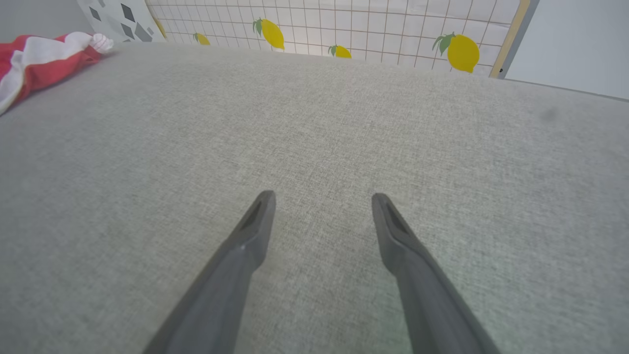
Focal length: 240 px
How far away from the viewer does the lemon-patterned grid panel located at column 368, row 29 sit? about 67.5 cm
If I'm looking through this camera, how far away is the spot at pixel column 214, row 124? about 18.1 cm
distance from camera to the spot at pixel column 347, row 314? about 9.0 cm
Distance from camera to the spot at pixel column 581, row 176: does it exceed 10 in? no
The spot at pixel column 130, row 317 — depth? about 9.5 cm
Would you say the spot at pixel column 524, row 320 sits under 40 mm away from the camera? no
